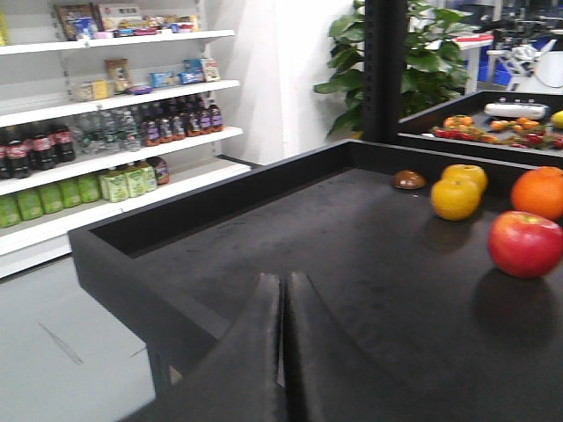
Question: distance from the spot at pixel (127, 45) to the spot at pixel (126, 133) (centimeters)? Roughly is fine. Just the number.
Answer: 55

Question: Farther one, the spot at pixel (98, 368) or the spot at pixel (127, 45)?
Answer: spot at pixel (127, 45)

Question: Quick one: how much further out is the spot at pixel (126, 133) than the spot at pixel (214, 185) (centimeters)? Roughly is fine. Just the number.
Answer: 156

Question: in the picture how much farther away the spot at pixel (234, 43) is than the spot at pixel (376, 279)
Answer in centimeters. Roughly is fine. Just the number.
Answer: 220

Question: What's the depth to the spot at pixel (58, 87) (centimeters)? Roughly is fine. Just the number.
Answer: 236

